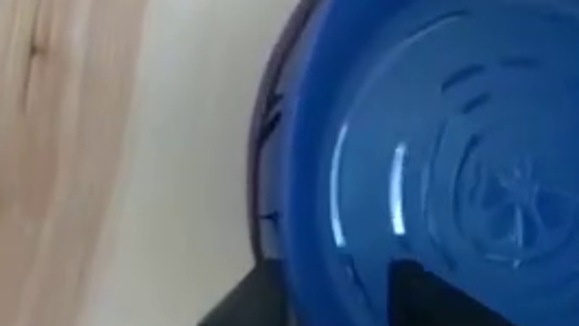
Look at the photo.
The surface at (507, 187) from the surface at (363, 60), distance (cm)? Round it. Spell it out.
Four centimetres

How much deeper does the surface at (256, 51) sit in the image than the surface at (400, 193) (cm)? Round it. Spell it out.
Five centimetres

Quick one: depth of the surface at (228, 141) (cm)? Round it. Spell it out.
Eighteen centimetres

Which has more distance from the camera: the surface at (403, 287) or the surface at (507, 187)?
The surface at (507, 187)

